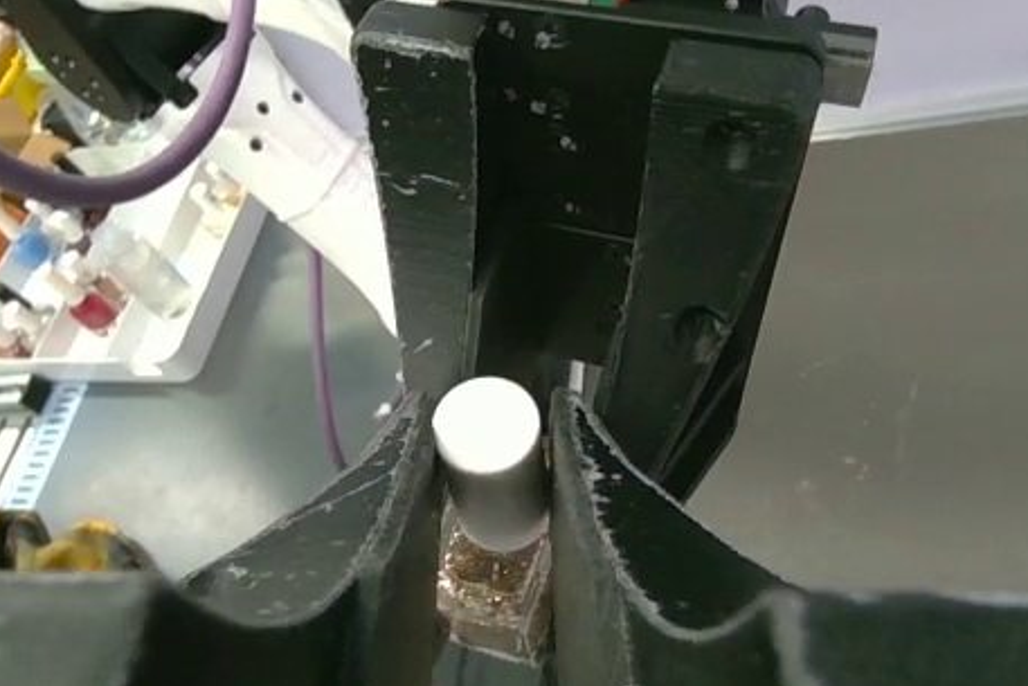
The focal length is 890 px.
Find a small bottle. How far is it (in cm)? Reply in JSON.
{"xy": [95, 311], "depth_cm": 79.8}
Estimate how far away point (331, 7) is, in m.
0.280
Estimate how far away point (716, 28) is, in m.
0.128
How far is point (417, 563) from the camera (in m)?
0.080
